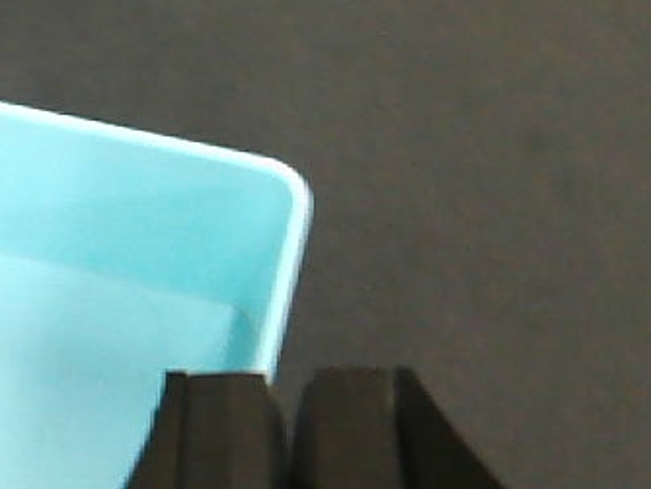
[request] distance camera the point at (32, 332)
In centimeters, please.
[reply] 36.3 cm
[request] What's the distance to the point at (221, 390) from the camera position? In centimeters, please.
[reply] 10.4 cm
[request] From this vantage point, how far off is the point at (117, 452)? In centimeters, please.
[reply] 34.9 cm
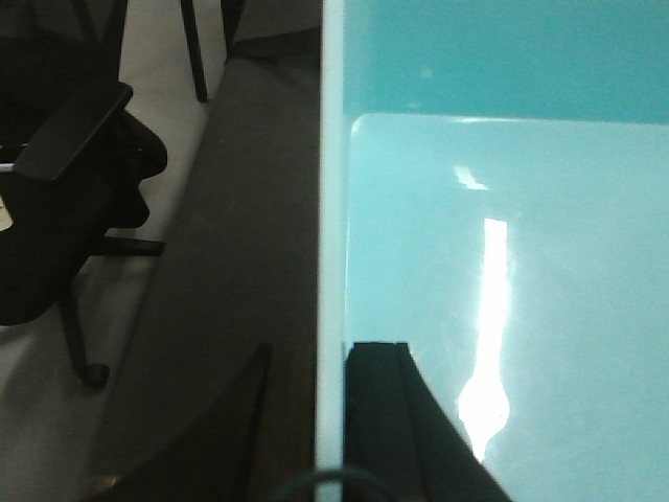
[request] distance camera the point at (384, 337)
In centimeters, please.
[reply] 18.4 cm
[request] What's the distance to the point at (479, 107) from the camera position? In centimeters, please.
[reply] 21.8 cm
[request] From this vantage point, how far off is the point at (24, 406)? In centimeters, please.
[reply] 127.1 cm
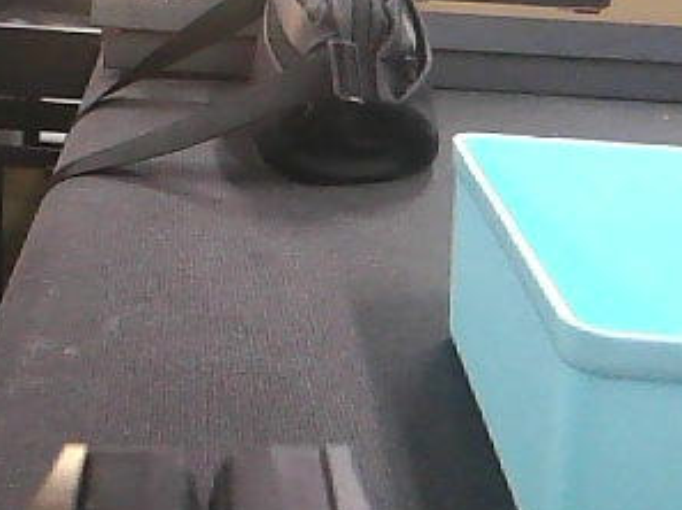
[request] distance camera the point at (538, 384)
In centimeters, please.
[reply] 40.5 cm
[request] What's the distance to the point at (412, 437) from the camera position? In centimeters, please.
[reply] 46.9 cm
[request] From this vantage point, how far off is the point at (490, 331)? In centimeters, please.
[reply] 47.3 cm
